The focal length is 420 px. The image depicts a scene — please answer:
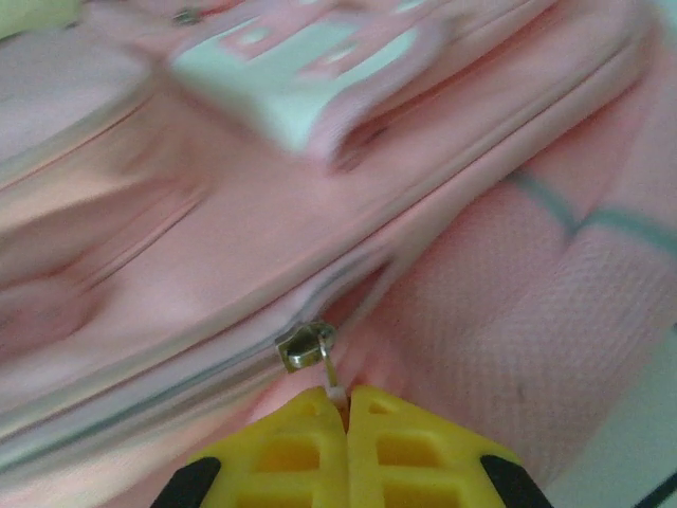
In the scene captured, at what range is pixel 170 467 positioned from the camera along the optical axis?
0.11 meters

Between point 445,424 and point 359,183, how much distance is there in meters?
0.07

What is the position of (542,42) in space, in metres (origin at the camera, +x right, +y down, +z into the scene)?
(0.077, -0.082, 0.157)

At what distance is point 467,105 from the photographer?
0.14m

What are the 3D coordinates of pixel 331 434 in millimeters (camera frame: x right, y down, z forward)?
(-1, 29, 70)

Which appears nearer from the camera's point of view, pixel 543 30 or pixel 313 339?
pixel 313 339

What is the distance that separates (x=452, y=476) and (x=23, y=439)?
0.09 meters

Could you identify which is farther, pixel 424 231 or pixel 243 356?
pixel 424 231

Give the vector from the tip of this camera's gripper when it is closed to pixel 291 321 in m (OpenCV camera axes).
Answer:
(-0.013, -0.019, 0.009)

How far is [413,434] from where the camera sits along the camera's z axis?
70 millimetres

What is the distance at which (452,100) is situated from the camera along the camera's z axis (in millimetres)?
141

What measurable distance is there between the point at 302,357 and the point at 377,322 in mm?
31

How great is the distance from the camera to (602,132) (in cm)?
16.0

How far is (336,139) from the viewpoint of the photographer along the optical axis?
0.12 m

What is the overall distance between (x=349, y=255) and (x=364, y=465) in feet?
0.19

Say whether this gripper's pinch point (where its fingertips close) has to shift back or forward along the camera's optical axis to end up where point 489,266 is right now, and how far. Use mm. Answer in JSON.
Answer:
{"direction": "forward", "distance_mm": 41}

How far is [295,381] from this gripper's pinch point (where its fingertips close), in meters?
0.02

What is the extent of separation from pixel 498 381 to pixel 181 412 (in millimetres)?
82

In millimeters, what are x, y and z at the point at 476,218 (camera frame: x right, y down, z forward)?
(47, -14, 142)

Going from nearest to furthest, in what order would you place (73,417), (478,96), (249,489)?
1. (249,489)
2. (73,417)
3. (478,96)

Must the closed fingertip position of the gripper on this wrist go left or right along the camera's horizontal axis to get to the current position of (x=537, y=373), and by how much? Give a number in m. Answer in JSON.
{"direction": "right", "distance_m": 0.053}

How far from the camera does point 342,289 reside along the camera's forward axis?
109 millimetres

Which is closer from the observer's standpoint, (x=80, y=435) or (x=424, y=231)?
(x=80, y=435)

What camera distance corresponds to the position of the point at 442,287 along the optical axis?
129mm

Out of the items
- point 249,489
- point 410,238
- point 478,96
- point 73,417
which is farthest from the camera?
point 478,96

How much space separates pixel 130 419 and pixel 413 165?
99mm

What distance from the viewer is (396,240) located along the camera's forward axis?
0.12 metres
